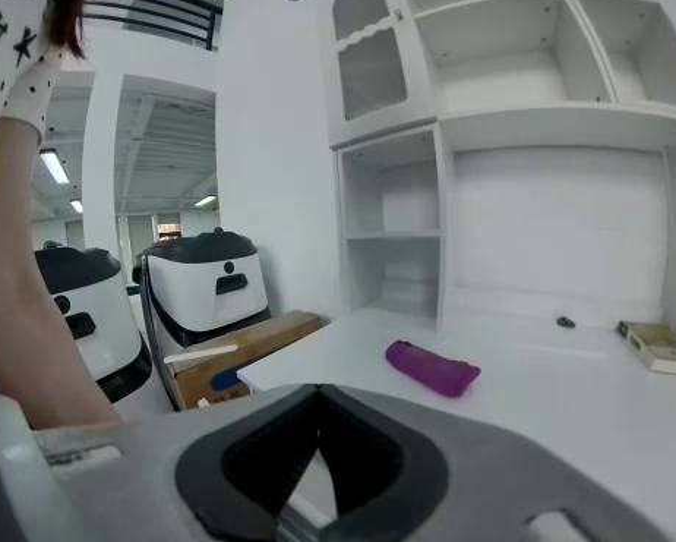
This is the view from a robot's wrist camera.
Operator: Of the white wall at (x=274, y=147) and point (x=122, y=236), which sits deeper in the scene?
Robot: Point (x=122, y=236).
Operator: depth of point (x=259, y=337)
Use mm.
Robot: 739 millimetres.
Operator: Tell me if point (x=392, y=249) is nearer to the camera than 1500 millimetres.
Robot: Yes.
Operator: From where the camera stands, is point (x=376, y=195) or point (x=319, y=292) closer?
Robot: Point (x=376, y=195).
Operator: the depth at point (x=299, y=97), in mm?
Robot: 906 millimetres.
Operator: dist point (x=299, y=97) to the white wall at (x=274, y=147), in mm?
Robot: 289 millimetres.
